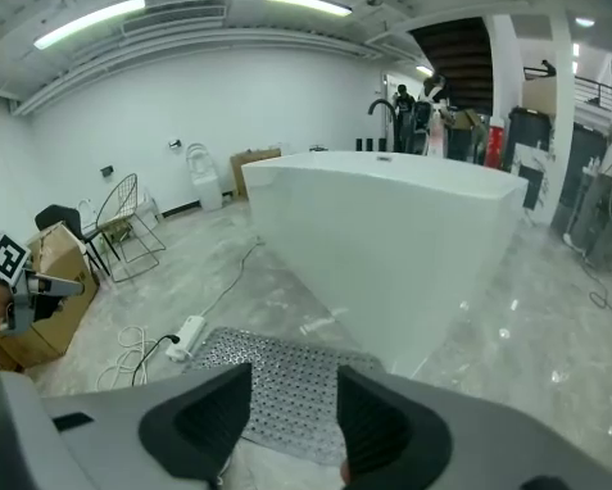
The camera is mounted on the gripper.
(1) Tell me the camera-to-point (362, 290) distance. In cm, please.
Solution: 55.0
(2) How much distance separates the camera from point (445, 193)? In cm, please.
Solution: 27.3
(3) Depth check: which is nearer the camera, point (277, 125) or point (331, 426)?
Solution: point (331, 426)
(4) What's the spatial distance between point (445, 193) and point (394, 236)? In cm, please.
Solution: 14.2
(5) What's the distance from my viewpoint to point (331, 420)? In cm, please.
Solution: 41.5
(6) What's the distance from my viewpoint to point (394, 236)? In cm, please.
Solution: 39.3
